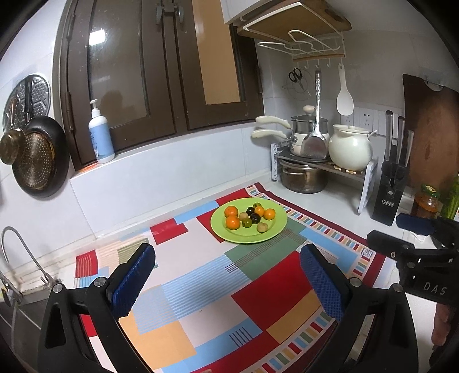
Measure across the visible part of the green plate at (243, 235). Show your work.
Real size ≈ 21.9 cm
Opposite edges: (210, 220), (287, 220)
Size in pixels = 287 − 210 = 77 px
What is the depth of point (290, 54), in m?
0.51
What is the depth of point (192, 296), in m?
0.31
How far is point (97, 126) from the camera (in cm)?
35.1
